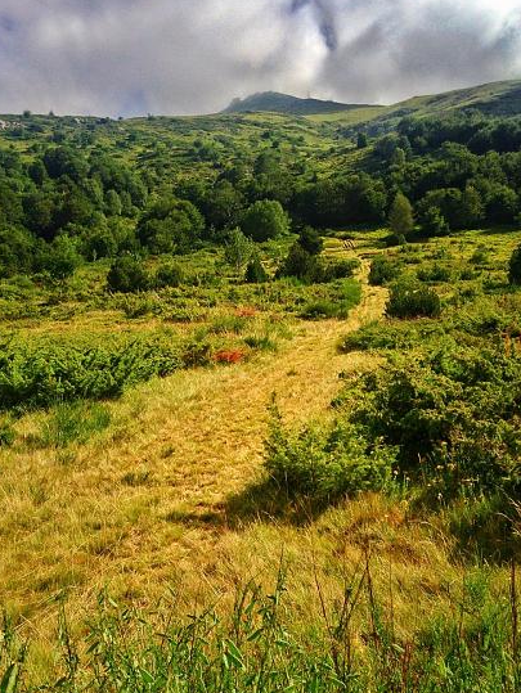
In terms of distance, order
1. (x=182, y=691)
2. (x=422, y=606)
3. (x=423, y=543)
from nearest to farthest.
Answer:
(x=182, y=691), (x=422, y=606), (x=423, y=543)

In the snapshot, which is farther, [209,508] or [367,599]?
[209,508]

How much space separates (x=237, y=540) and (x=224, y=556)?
282 mm

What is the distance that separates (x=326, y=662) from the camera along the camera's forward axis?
1649 mm

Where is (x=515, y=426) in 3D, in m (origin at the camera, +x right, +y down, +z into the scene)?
(3.20, 1.00, 5.48)

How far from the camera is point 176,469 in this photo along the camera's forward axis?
23.7 feet

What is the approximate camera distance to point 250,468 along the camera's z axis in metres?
7.16

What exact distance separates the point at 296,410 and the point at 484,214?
222ft

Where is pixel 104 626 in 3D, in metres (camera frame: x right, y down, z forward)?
(-0.66, 1.19, 1.87)

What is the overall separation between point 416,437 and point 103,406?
6495 mm

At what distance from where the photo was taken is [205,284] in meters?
38.7

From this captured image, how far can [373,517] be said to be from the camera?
16.2 feet

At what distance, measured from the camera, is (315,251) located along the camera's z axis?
174 feet

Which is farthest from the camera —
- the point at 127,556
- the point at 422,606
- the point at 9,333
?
the point at 9,333

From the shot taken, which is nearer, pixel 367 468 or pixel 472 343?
pixel 367 468

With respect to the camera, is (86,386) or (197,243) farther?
(197,243)

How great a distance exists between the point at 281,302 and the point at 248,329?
31.5 feet

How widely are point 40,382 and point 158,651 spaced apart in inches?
359

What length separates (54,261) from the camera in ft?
171

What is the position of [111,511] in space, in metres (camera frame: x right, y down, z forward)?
(-1.97, 2.17, 5.82)

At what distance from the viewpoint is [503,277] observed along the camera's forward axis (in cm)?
3016

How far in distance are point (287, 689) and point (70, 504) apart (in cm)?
542

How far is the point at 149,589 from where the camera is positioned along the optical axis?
14.1 feet
